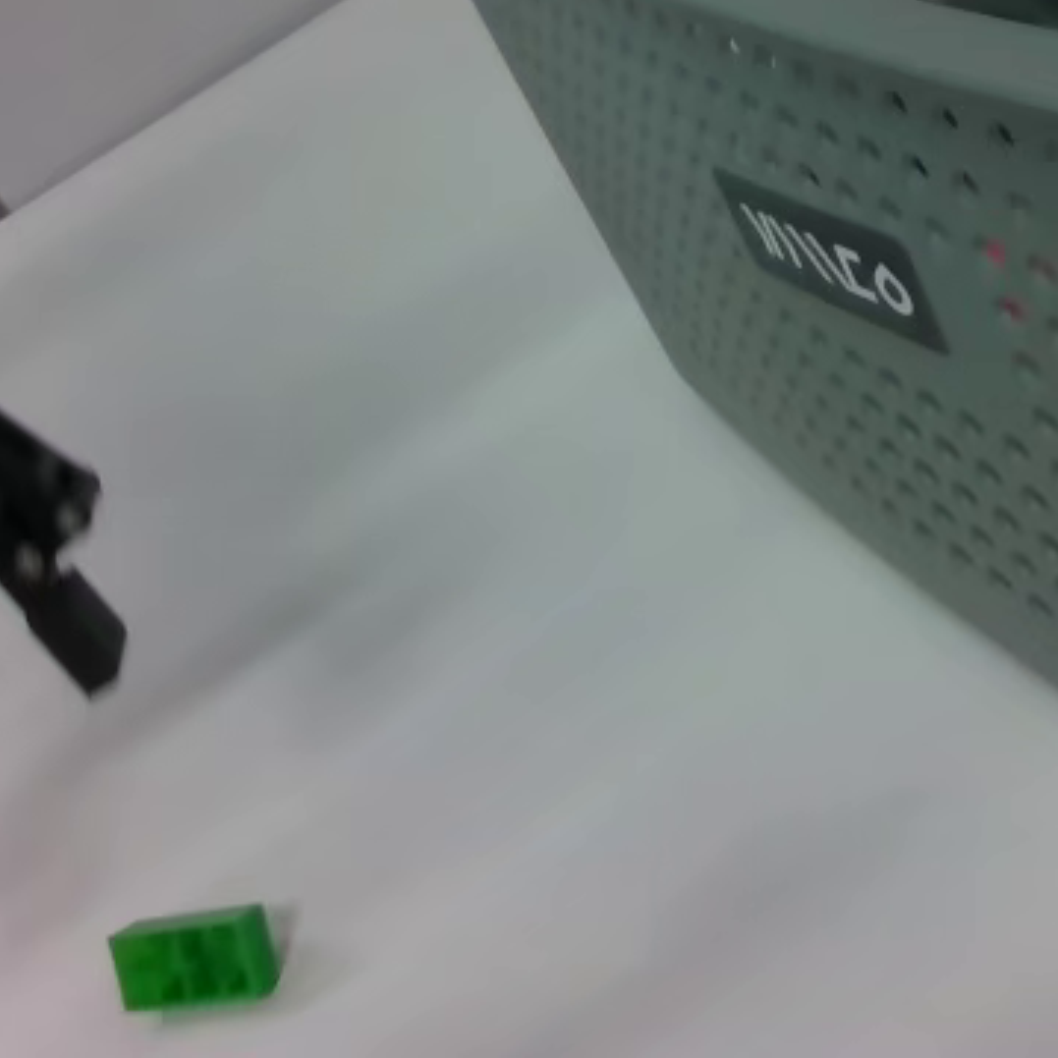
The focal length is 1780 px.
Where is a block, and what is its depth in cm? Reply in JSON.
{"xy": [195, 959], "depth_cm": 35.5}
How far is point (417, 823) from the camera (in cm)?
37.4
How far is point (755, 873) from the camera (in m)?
0.33
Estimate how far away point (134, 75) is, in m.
0.74
